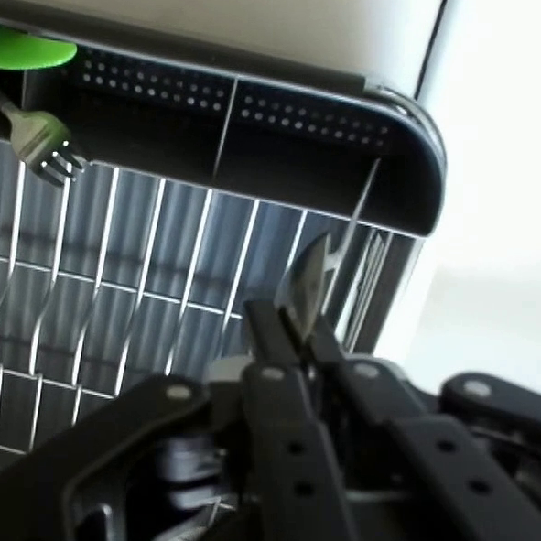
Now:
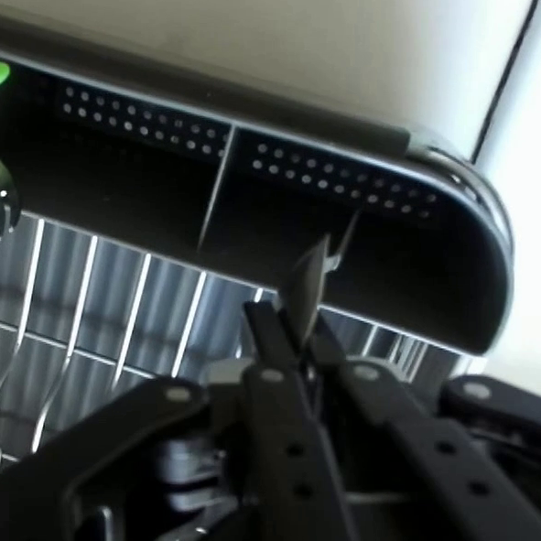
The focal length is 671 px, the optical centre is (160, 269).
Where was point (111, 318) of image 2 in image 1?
[128, 254]
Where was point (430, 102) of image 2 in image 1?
[377, 53]
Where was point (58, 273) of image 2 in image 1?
[82, 218]
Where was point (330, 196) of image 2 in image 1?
[305, 134]
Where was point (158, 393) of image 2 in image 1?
on the gripper
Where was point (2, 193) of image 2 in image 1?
[64, 143]
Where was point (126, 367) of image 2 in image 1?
[145, 293]
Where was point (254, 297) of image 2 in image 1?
[251, 218]
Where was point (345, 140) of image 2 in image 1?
[318, 85]
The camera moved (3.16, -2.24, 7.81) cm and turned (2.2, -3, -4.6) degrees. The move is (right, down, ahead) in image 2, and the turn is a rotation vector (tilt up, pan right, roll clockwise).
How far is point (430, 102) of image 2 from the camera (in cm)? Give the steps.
Match in image 1: (377, 53)
Lens distortion: small
Corrected for the turn = (377, 53) rotated by (-2.2, 3, 4.6) degrees = (430, 97)
Parallax in y = 97 - 102 = -5 px, too small to triangulate
Estimated depth: about 34.4 cm
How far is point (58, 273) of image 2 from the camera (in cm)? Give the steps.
Match in image 1: (82, 218)
Lens distortion: small
Corrected for the turn = (82, 218) rotated by (-2.2, 3, 4.6) degrees = (121, 239)
Parallax in x = 121 - 58 = 63 px
Pixels from centre = 121 - 160 = -39 px
Depth = (focal length * move right - pixels from centre * move ahead) / parallax = (671 * 3.16 - (-39) * 7.81) / 63 = (2120.36 - (-304.59)) / 63 = 2424.95 / 63 = 38.5 cm
